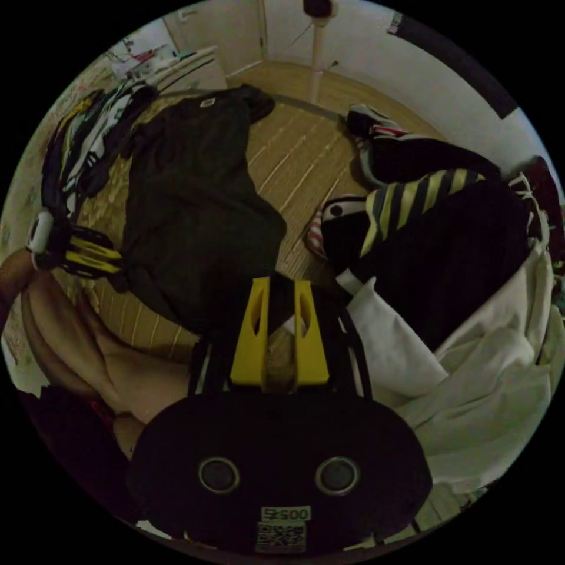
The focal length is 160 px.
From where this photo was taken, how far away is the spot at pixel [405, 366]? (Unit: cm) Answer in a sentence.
The spot at pixel [405, 366] sits about 12.8 cm away.
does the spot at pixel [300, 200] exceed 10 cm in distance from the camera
yes
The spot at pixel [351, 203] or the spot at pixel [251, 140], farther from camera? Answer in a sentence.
The spot at pixel [251, 140] is more distant.
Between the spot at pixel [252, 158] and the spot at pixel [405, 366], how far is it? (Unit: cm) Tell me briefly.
~45.9 cm
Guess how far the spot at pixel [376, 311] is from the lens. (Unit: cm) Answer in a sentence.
It's 15.1 cm away.
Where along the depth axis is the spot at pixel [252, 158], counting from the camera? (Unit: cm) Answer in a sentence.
The spot at pixel [252, 158] sits about 30.9 cm away.
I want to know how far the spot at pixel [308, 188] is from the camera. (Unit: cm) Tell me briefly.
31.0 cm, roughly.
